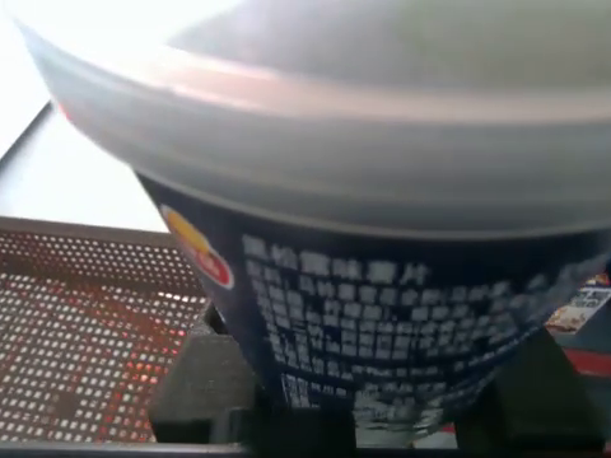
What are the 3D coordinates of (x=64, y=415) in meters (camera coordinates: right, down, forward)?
(-0.242, 0.187, 0.421)

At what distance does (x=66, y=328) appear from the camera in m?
0.470

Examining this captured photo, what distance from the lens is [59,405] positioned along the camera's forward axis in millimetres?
426

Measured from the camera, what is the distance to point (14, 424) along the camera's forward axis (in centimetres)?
41.8

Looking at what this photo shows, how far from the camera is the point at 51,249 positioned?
46.8 cm

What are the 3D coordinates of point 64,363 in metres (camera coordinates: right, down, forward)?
(-0.257, 0.144, 0.449)

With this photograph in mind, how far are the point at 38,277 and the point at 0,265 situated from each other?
43 millimetres

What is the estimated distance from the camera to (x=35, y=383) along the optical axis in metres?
0.437

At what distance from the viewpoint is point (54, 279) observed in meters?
0.501

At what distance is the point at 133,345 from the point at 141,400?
2.44 inches

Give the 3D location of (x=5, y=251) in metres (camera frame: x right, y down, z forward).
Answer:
(-0.339, 0.025, 0.479)

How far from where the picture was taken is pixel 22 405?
427 millimetres

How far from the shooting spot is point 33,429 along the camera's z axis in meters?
0.416

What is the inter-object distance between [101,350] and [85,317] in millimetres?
47

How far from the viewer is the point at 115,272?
0.479 m

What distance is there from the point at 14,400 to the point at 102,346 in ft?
0.303
